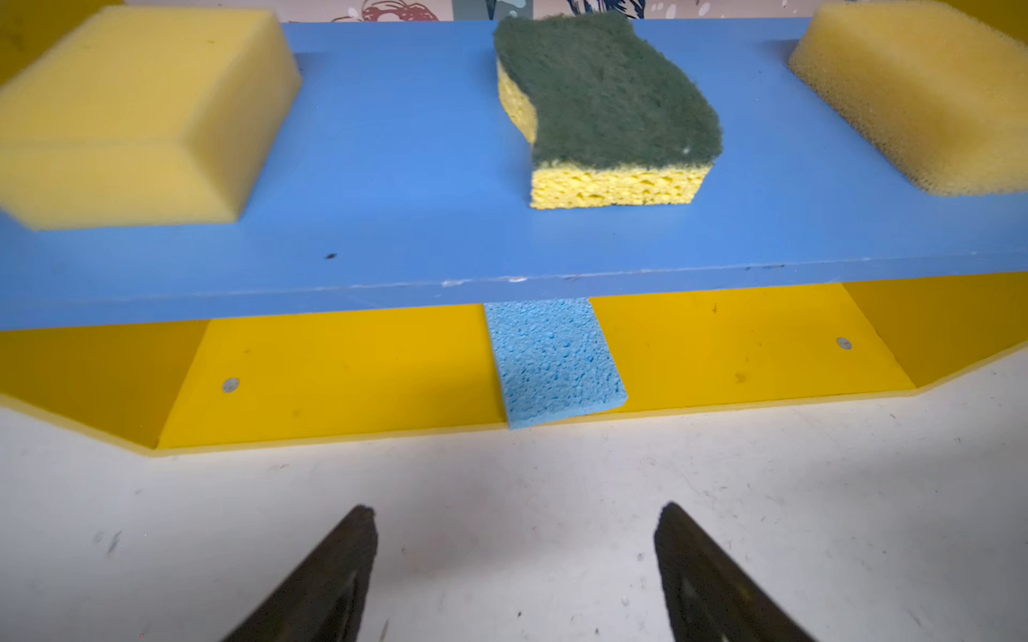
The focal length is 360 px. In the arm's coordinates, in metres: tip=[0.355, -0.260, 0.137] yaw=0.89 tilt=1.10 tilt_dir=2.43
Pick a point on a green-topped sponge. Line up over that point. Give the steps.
Green-topped sponge: pixel (615, 119)
Going straight down, the gripper lands at: (502, 557)
Gap right in the image: about 0.036 m
Gap up in the image: about 0.113 m
Image right, in the arm's axes = (cos(yaw), sin(yaw)) = (cos(0.89), sin(0.89)) = (0.629, 0.777)
Image up, in the arm's axes = (-sin(yaw), cos(yaw)) = (-0.777, 0.629)
Move = gap right * image right + gap up * image up = 0.036 * (0.629, 0.777) + 0.113 * (-0.777, 0.629) = (-0.065, 0.099) m
New position = tip + move = (0.355, -0.260) + (-0.065, 0.099) = (0.290, -0.161) m
Distance to move = sqrt((-0.065)^2 + 0.099^2) = 0.118 m
Already lined up (within 0.02 m)? 0.118 >= 0.02, so no
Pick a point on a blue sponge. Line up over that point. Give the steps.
Blue sponge: pixel (554, 362)
Going straight down, the gripper lands at: (502, 557)
Gap right in the image: about 0.033 m
Gap up in the image: about 0.099 m
Image right, in the arm's axes = (cos(yaw), sin(yaw)) = (cos(0.89), sin(0.89)) = (0.629, 0.777)
Image up, in the arm's axes = (-sin(yaw), cos(yaw)) = (-0.777, 0.629)
Move = gap right * image right + gap up * image up = 0.033 * (0.629, 0.777) + 0.099 * (-0.777, 0.629) = (-0.056, 0.088) m
New position = tip + move = (0.355, -0.260) + (-0.056, 0.088) = (0.299, -0.172) m
Distance to move = sqrt((-0.056)^2 + 0.088^2) = 0.104 m
Already lined up (within 0.02 m)? 0.104 >= 0.02, so no
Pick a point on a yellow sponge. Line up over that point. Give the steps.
Yellow sponge: pixel (919, 74)
Going straight down, the gripper lands at: (502, 557)
Gap right in the image: about 0.161 m
Gap up in the image: about 0.140 m
Image right, in the arm's axes = (cos(yaw), sin(yaw)) = (cos(0.89), sin(0.89)) = (0.629, 0.777)
Image up, in the arm's axes = (-sin(yaw), cos(yaw)) = (-0.777, 0.629)
Move = gap right * image right + gap up * image up = 0.161 * (0.629, 0.777) + 0.140 * (-0.777, 0.629) = (-0.008, 0.213) m
New position = tip + move = (0.355, -0.260) + (-0.008, 0.213) = (0.347, -0.047) m
Distance to move = sqrt((-0.008)^2 + 0.213^2) = 0.213 m
Already lined up (within 0.02 m)? 0.213 >= 0.02, so no
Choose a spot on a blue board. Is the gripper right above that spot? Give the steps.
Blue board: pixel (394, 183)
Going straight down, the gripper lands at: (502, 557)
Gap right in the image: about -0.046 m
Gap up in the image: about 0.108 m
Image right, in the arm's axes = (cos(yaw), sin(yaw)) = (cos(0.89), sin(0.89)) = (0.629, 0.777)
Image up, in the arm's axes = (-sin(yaw), cos(yaw)) = (-0.777, 0.629)
Move = gap right * image right + gap up * image up = -0.046 * (0.629, 0.777) + 0.108 * (-0.777, 0.629) = (-0.113, 0.032) m
New position = tip + move = (0.355, -0.260) + (-0.113, 0.032) = (0.242, -0.228) m
Distance to move = sqrt((-0.113)^2 + 0.032^2) = 0.117 m
Lined up (within 0.02 m)? 0.117 >= 0.02, so no
